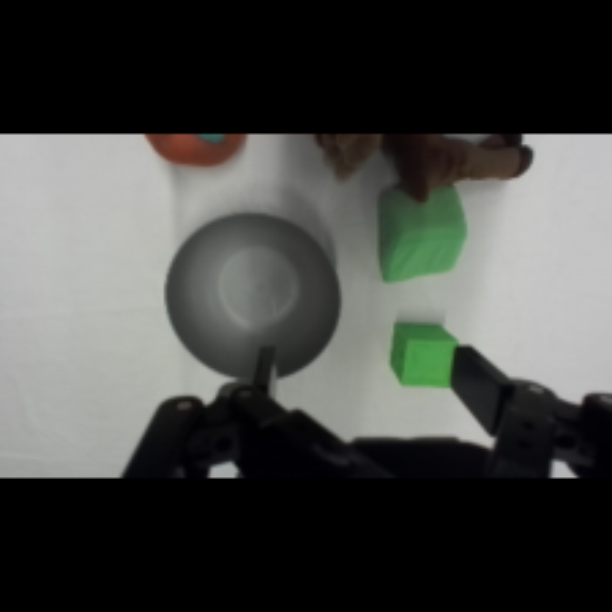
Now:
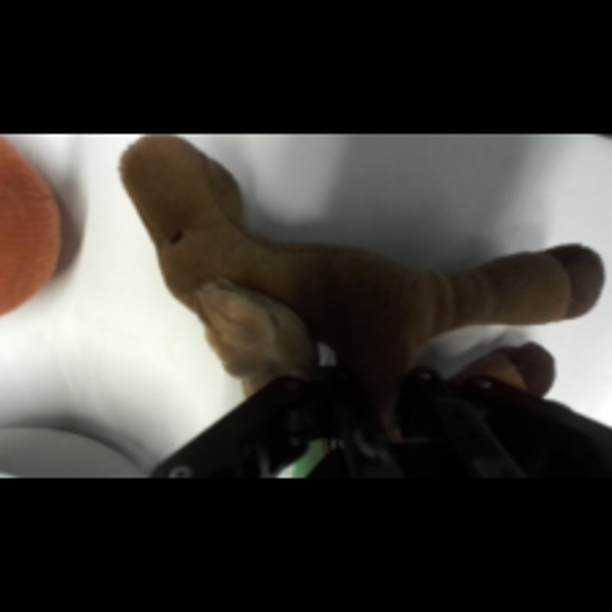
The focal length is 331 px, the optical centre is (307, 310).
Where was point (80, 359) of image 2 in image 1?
[255, 190]
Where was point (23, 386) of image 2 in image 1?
[229, 213]
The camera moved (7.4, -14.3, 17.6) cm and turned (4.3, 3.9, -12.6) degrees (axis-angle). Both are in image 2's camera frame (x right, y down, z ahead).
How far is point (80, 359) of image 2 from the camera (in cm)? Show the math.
Same point in image 1: (255, 190)
Lens distortion: small
Without the rotation = (255, 190) rotated by (-4.3, -3.9, 12.6) degrees = (258, 205)
Disparity in x = 258 - 80 = 178 px
Pixels from centre = 258 - 307 = -49 px
Depth = (focal length * move right - pixels from centre * move ahead) / disparity = (331 * 7.4 - (-49) * 17.6) / 178 = (2449.4 - (-862.4)) / 178 = 3311.8 / 178 = 18.6 cm
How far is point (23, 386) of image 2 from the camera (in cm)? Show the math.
Same point in image 1: (229, 213)
Lens distortion: small
Without the rotation = (229, 213) rotated by (-4.3, -3.9, 12.6) degrees = (227, 221)
Disparity in x = 227 - 23 = 204 px
Pixels from centre = 227 - 307 = -80 px
Depth = (focal length * move right - pixels from centre * move ahead) / disparity = (331 * 7.4 - (-80) * 17.6) / 204 = (2449.4 - (-1408)) / 204 = 3857.4 / 204 = 18.9 cm
